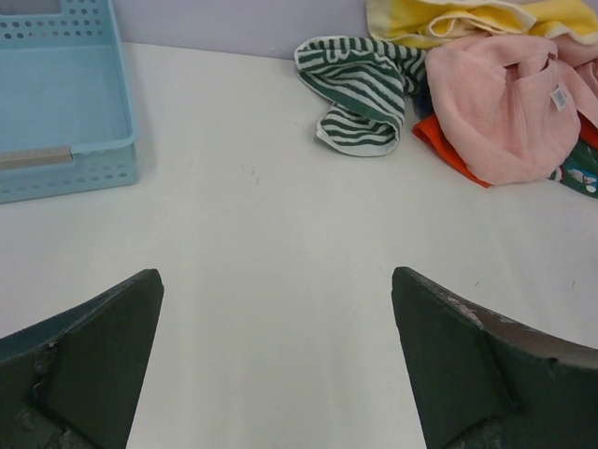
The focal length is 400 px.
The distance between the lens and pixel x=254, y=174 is 51.5 cm.
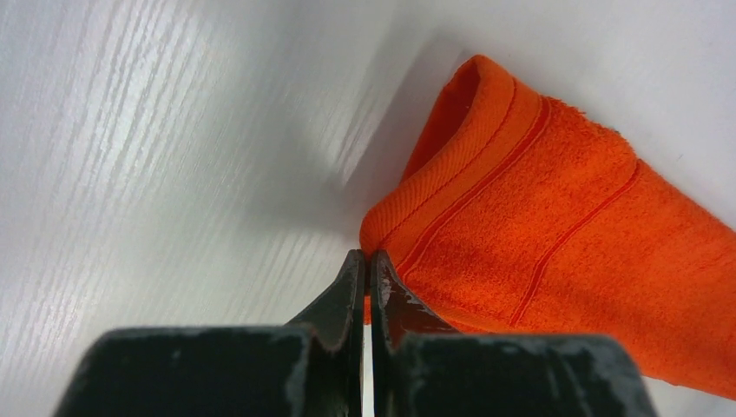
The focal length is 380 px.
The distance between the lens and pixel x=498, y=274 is 18.3 cm.
